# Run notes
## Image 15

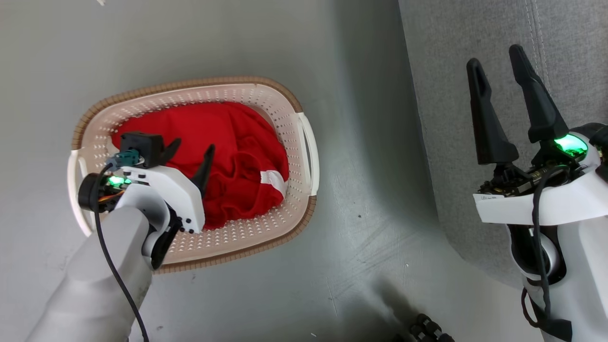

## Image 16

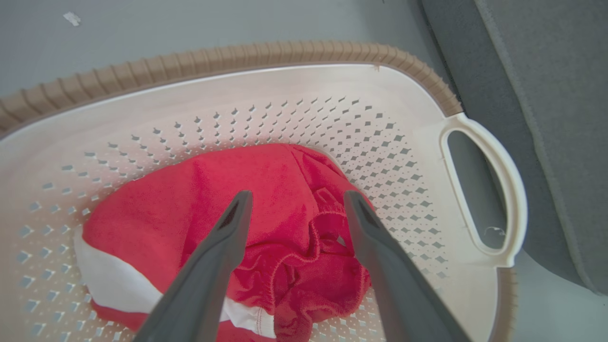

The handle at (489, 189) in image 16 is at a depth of 34.1 centimeters.
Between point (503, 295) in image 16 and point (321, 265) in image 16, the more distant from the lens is point (321, 265) in image 16.
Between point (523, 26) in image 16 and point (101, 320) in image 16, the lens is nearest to point (101, 320) in image 16.
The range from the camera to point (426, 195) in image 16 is 18.1 centimeters.
